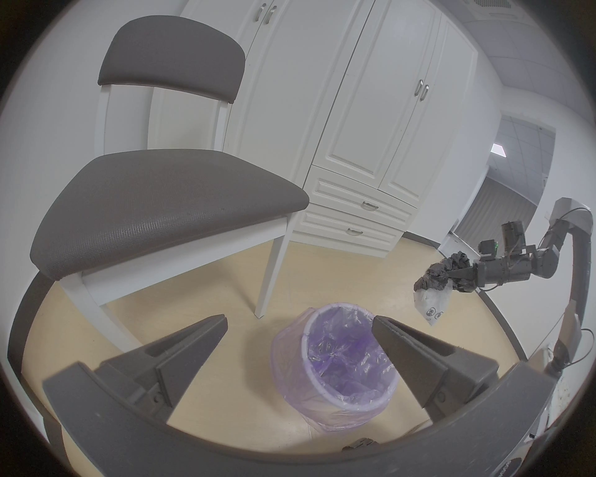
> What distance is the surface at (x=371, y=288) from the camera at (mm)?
Approx. 818 mm.
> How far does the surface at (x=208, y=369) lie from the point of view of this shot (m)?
Approx. 0.320 m.
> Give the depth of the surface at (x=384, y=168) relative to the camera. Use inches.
Approx. 29.3 in.
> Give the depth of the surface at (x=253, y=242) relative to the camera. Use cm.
Approx. 25.9 cm.
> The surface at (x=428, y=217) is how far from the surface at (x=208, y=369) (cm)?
Approx. 241.2 cm.
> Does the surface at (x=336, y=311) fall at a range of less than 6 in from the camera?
No.
